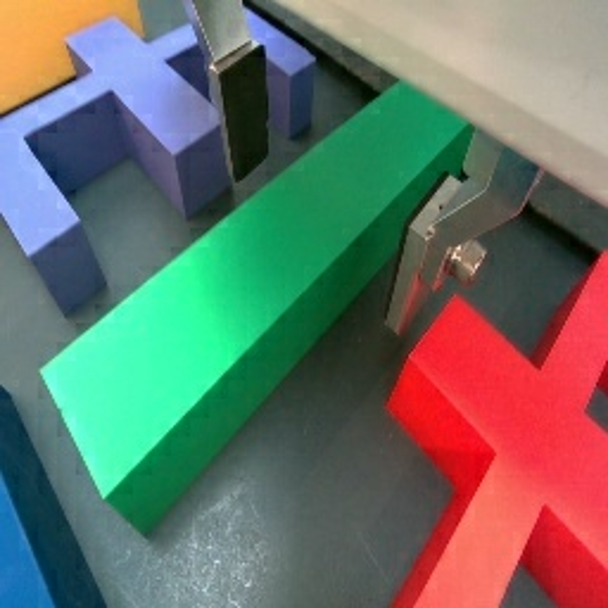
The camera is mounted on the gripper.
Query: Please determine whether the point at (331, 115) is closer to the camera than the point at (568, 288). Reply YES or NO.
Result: NO
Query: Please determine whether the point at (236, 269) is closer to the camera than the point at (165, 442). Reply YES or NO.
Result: NO
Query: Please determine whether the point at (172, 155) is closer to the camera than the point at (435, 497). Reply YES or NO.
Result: NO
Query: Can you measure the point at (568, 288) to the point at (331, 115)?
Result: My estimate is 14.7 cm.
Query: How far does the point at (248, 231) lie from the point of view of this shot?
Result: Close to 13.3 cm.
